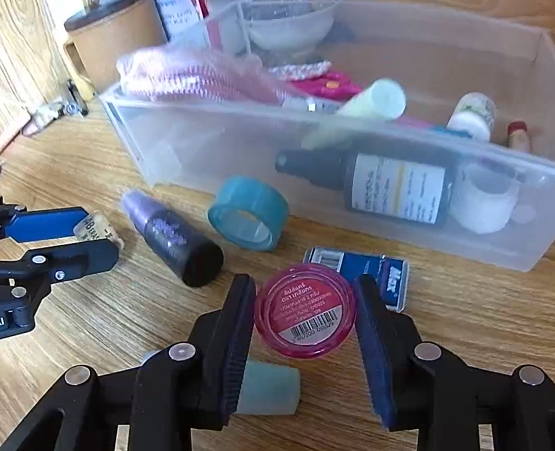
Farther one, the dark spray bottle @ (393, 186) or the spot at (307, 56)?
spot at (307, 56)
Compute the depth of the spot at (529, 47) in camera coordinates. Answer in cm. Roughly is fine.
18
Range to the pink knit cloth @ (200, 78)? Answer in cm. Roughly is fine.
15
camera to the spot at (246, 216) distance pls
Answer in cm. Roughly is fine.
17
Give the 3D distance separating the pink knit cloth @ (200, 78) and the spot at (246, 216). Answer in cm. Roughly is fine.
7
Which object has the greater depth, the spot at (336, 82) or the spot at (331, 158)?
spot at (336, 82)
